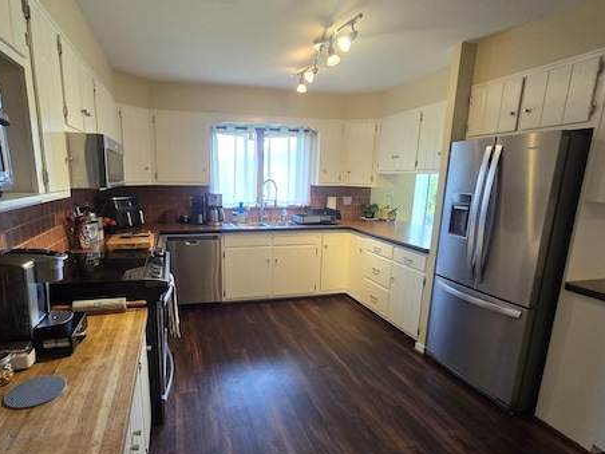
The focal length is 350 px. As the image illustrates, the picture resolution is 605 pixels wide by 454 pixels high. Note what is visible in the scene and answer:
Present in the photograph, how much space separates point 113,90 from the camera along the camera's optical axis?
10.8 feet

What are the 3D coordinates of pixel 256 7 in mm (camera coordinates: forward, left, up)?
(2245, 306, 1338)

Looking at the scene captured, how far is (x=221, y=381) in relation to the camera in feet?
7.88

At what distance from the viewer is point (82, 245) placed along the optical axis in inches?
88.2

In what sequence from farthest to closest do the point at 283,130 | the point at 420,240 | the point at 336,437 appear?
the point at 283,130 → the point at 420,240 → the point at 336,437

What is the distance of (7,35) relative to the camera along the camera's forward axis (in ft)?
3.55

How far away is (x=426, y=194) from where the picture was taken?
4401mm

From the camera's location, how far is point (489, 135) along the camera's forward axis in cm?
275

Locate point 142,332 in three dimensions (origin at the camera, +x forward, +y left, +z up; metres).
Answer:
(1.42, 0.71, -0.47)

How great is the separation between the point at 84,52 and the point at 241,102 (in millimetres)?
2016

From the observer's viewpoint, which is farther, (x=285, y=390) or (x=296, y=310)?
(x=296, y=310)

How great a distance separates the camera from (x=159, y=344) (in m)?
1.86

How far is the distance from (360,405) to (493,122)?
86.0 inches

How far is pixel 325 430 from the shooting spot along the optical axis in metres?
2.00

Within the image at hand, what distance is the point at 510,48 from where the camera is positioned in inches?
104

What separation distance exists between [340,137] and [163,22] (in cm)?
252

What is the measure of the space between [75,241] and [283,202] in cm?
270

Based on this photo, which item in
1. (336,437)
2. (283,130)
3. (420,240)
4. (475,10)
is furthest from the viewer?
(283,130)

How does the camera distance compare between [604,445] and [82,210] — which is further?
[82,210]

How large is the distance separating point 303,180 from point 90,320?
3.43 metres

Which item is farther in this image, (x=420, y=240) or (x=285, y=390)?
(x=420, y=240)

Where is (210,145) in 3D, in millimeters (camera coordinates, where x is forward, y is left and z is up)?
(4038, 1095, 933)

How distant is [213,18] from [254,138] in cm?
200
